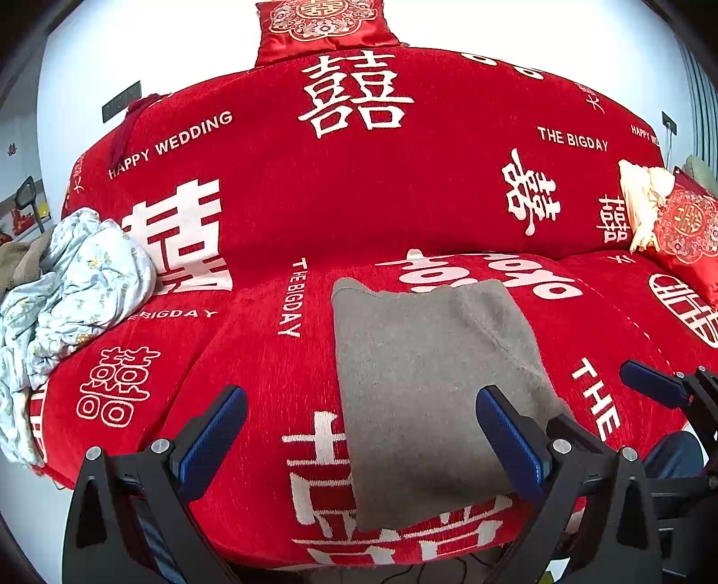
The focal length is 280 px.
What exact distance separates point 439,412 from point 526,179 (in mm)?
613

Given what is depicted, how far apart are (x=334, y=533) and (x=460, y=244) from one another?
1.891ft

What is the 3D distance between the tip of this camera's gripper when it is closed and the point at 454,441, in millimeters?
114

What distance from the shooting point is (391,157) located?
51.5 centimetres

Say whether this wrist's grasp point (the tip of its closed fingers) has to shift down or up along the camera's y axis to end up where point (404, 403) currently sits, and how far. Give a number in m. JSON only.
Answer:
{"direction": "down", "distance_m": 0.044}

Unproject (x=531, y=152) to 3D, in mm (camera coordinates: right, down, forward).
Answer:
(433, -393, 524)

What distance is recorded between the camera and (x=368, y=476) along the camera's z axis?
181 mm

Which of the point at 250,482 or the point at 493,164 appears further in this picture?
the point at 493,164

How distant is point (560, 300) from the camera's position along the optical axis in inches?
15.00

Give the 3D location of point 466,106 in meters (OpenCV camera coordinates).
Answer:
(0.245, -0.471, 0.491)

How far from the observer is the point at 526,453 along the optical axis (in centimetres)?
6.5

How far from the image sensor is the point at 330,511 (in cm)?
19.8

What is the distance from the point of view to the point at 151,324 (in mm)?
446

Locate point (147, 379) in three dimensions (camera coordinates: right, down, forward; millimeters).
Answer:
(-333, 113, 326)

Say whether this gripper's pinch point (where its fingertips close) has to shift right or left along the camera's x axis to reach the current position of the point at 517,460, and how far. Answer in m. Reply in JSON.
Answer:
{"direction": "right", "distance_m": 0.051}

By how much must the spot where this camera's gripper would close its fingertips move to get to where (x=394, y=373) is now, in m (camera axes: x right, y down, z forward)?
(0.030, 0.025, 0.109)

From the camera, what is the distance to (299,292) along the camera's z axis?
0.503 meters

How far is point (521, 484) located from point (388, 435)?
0.144 metres

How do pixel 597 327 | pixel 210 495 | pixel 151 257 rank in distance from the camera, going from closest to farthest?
pixel 210 495, pixel 597 327, pixel 151 257

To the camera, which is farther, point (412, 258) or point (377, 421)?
point (412, 258)

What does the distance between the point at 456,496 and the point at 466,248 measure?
0.535 m

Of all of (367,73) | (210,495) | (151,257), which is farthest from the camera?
(151,257)

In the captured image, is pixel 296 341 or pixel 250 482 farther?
pixel 296 341

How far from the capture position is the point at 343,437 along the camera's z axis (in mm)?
243

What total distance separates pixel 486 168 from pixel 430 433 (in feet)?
1.879

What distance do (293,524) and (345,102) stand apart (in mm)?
709

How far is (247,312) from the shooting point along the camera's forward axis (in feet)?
1.523
